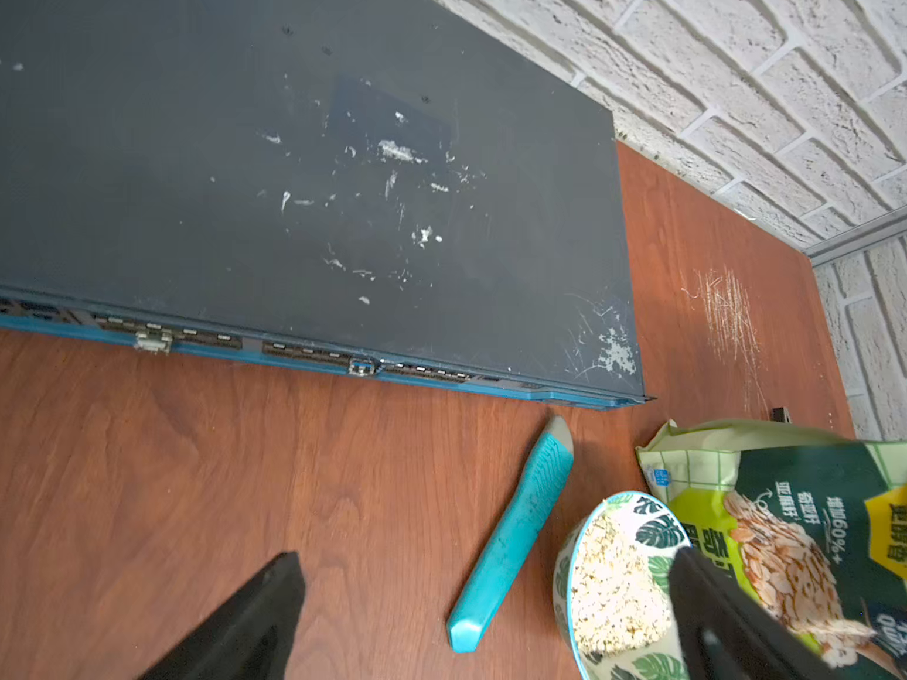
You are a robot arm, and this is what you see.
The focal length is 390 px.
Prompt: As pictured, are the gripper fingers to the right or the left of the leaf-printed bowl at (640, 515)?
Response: left

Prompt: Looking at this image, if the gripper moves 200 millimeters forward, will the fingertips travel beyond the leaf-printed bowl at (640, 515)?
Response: yes

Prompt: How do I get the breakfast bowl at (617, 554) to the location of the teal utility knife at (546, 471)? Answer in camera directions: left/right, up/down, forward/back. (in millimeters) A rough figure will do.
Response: left by 50, up by 54, forward by 5

